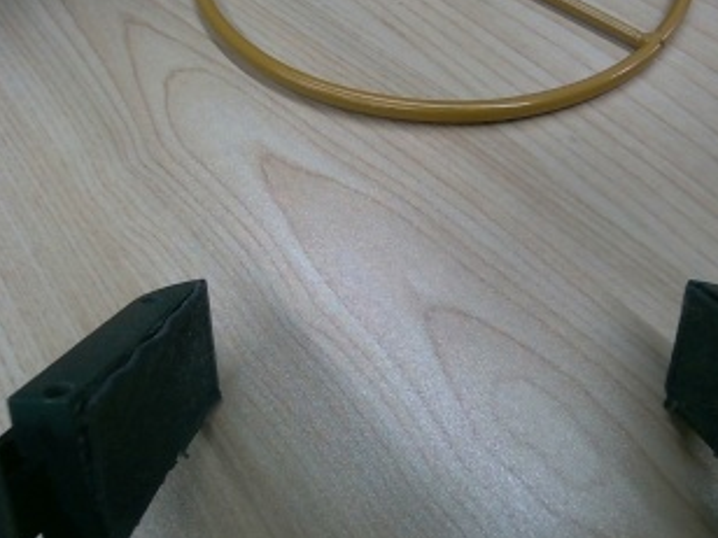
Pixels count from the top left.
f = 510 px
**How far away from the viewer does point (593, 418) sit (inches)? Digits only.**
4.0

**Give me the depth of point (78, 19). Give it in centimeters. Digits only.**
17.5

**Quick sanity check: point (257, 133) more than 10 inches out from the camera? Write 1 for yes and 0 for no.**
0

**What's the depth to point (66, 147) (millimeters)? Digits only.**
147

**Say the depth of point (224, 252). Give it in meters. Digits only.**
0.128

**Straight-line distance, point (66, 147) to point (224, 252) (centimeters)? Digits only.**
6.0

